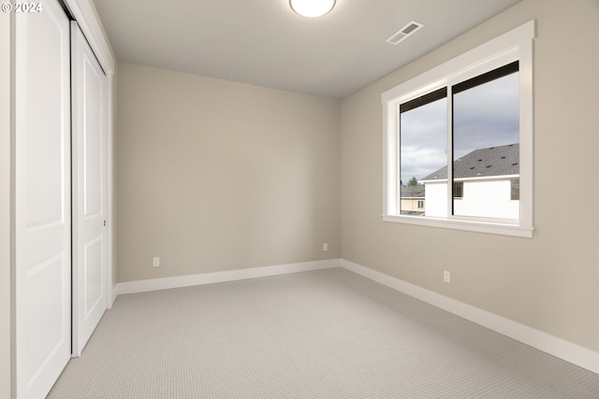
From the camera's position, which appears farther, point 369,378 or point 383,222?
point 383,222

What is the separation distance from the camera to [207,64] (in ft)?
11.0

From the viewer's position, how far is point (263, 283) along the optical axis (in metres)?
3.76

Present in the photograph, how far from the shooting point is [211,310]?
2.87m

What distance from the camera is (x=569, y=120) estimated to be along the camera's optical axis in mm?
2010

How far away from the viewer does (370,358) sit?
6.69 ft

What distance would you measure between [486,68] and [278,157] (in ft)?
8.60

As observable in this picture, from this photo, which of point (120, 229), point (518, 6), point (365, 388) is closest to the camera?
point (365, 388)

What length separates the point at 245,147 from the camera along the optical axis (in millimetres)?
3973

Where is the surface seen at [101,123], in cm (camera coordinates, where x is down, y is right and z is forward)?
(-71, -185, 269)

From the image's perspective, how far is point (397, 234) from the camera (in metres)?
3.53

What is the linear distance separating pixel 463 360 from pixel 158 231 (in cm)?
331

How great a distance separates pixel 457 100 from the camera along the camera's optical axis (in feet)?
9.70

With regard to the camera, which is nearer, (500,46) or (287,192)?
(500,46)

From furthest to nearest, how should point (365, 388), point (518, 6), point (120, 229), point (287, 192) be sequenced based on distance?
point (287, 192)
point (120, 229)
point (518, 6)
point (365, 388)

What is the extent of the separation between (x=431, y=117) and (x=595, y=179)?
5.58 feet

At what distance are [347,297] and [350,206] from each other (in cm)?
158

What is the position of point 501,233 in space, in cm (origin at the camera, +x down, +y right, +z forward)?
(28, 169, 241)

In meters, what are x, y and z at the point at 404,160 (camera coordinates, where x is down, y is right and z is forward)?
(-0.50, 1.35, 3.69)

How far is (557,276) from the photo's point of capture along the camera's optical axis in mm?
2068

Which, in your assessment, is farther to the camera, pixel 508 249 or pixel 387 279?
pixel 387 279

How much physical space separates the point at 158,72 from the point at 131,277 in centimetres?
247

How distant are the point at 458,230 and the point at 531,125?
1073mm
